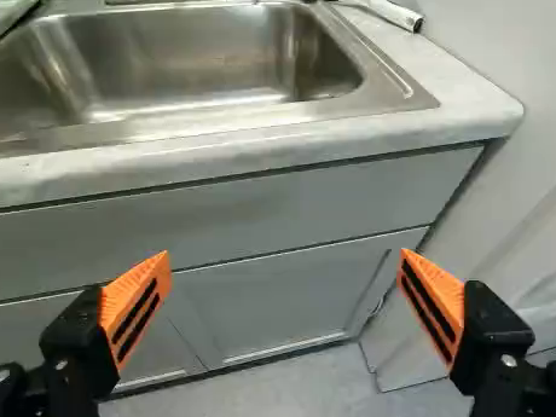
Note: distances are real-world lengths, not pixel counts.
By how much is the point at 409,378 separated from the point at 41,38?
3.772 feet

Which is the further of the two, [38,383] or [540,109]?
[540,109]

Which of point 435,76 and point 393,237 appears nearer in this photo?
point 435,76

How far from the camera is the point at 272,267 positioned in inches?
19.16

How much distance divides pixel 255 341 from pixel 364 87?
68.6cm

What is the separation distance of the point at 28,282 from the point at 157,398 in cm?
69.0

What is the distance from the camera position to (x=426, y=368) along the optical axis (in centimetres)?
70.9

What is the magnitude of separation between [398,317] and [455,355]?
659 mm

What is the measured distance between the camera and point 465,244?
0.45 metres

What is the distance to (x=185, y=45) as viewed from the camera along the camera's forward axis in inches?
23.79

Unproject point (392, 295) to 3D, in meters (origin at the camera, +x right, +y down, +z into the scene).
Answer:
(0.283, 0.215, 0.724)

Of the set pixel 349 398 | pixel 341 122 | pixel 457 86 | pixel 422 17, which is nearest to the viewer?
pixel 341 122

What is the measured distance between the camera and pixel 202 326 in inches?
25.28

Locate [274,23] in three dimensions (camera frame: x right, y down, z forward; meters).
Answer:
(-0.007, -0.394, 0.593)

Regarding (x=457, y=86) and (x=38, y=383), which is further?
(x=457, y=86)

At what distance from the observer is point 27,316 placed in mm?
438

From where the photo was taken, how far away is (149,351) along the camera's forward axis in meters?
0.69

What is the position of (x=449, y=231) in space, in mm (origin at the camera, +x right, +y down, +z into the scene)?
(286, 38, 481)

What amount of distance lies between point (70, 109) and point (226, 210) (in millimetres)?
510

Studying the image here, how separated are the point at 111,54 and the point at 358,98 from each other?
1.811 feet

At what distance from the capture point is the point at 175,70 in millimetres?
637

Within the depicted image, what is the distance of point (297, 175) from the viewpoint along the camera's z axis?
315 millimetres

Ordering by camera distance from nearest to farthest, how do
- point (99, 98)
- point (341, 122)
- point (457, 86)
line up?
point (341, 122)
point (457, 86)
point (99, 98)
